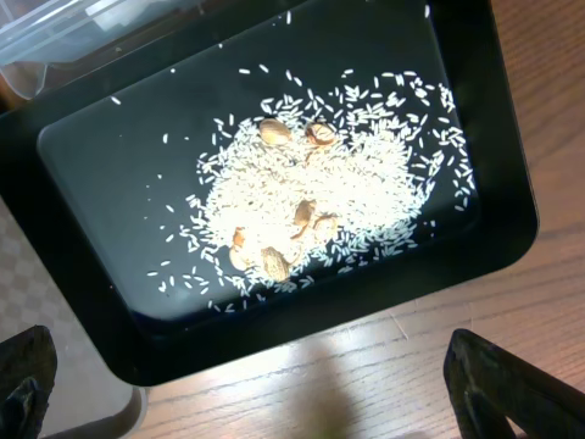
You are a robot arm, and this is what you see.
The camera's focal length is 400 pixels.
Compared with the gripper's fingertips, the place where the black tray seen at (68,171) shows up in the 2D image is higher.
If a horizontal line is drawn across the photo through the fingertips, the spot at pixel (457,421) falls below it.
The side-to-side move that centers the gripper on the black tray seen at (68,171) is 11.5 centimeters left.
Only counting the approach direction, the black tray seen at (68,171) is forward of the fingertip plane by 17.1 centimeters.
